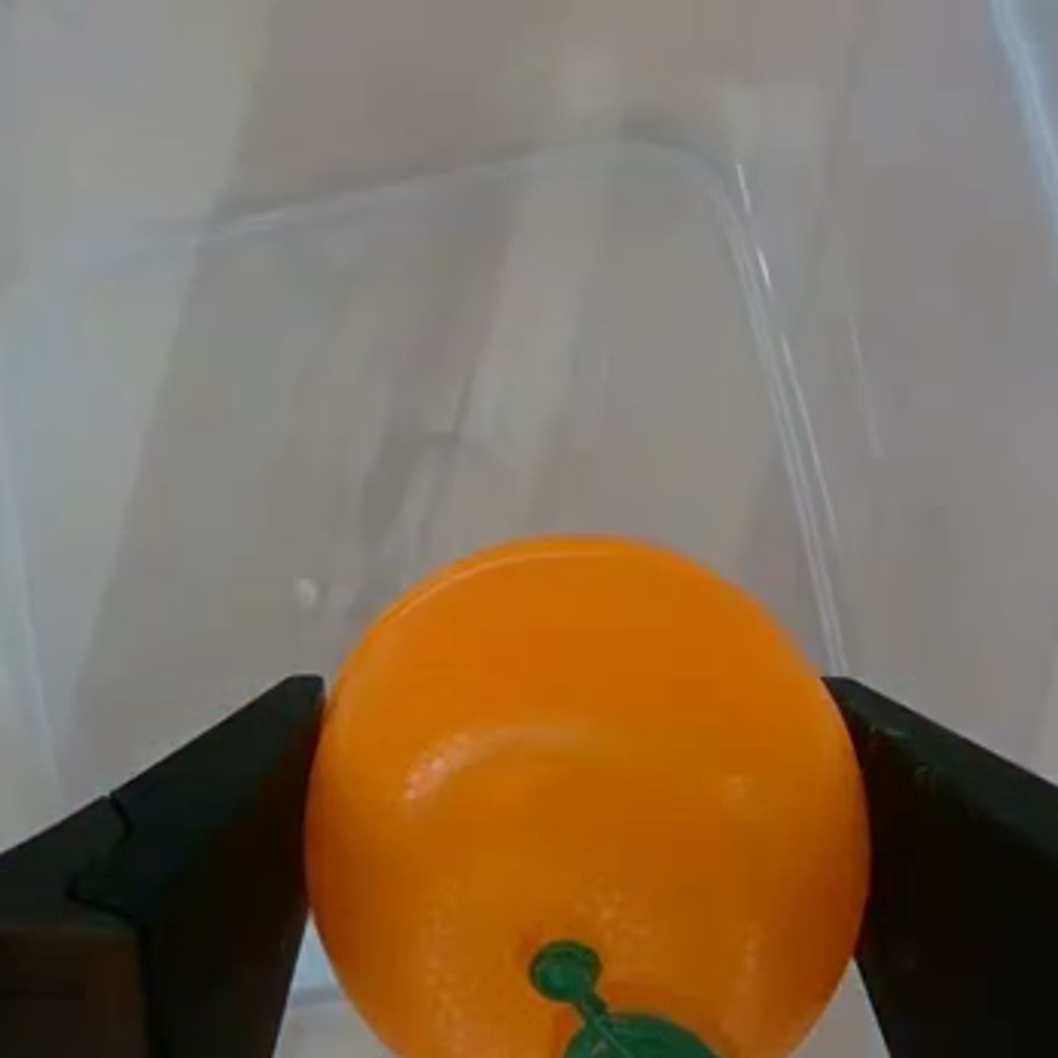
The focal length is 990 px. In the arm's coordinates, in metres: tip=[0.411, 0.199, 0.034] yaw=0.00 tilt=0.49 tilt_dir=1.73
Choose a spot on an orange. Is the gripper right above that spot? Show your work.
Orange: pixel (583, 800)
Going straight down, the gripper lands at: (576, 725)
Error right in the image ≈ 0.001 m
Error up in the image ≈ -0.004 m
Image right, in the arm's axes = (cos(yaw), sin(yaw)) = (cos(0.00), sin(0.00)) = (1.000, 0.000)
Image up, in the arm's axes = (-sin(yaw), cos(yaw)) = (0.000, 1.000)
Move = error right * image right + error up * image up = 0.001 * (1.000, 0.000) + (-0.004) * (0.000, 1.000) = (0.001, -0.004) m
Target = tip + move = (0.411, 0.199) + (0.001, -0.004) = (0.412, 0.195) m
Length of the move = sqrt(0.001^2 + (-0.004)^2) = 0.004 m
Lined up (within 0.02 m)? 0.004 < 0.02, so yes
